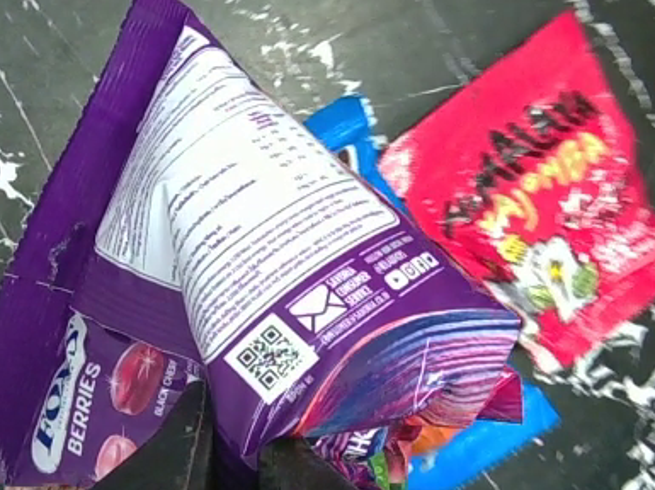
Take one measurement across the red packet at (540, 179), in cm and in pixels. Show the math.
Actual span ≈ 10.2 cm
Endpoints: (470, 84), (640, 314)
Apparent span = √((640 - 470)² + (314 - 84)²) = 286 px
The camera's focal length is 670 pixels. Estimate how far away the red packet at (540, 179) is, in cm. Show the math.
Distance = focal length × actual span / apparent span = 670 × 10.2 / 286 = 23.9 cm
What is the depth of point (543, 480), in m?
0.259
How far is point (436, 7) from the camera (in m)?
0.225
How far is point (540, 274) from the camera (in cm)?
23.2
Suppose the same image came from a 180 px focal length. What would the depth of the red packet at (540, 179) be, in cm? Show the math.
Distance = focal length × actual span / apparent span = 180 × 10.2 / 286 = 6.4 cm
